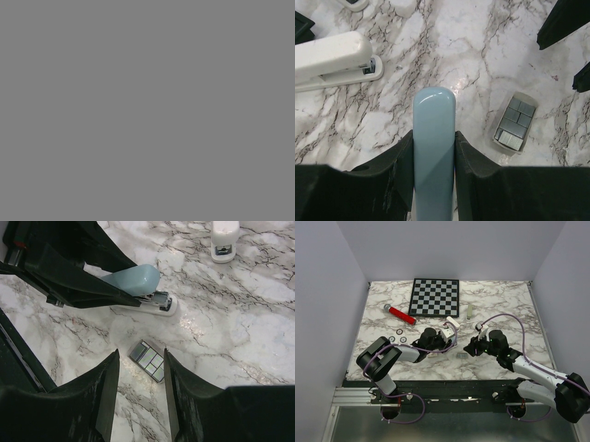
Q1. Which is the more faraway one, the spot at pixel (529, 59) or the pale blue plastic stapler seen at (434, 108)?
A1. the spot at pixel (529, 59)

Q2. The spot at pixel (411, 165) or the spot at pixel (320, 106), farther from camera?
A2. the spot at pixel (320, 106)

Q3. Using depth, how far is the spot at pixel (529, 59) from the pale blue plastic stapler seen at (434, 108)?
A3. 16 centimeters

